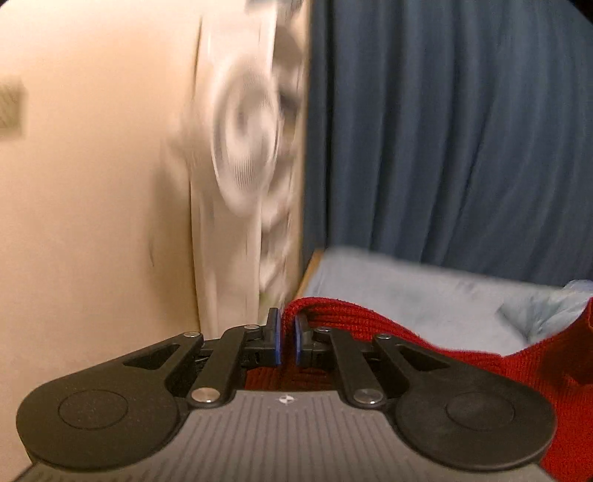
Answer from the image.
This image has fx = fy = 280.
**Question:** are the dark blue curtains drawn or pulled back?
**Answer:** the curtains are drawn across and hanging down in folds.

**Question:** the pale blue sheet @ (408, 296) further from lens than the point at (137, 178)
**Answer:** yes

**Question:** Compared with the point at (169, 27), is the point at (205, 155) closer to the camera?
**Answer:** yes

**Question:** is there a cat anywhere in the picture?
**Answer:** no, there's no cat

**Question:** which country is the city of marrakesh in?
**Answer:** morocco

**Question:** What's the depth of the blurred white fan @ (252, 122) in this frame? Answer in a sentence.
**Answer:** In this image, the depth of the blurred white fan @ (252, 122) is roughly 21.7 inches.

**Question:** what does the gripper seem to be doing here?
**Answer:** it seems to be picking up or handling a red knitted piece of clothing or fabric.

